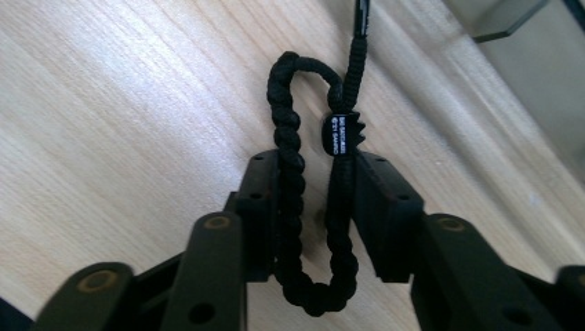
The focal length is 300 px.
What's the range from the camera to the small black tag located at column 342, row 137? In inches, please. I'd estimate 3.4 inches.
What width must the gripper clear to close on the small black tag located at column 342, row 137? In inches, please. About 0.5 inches, judging by the image.
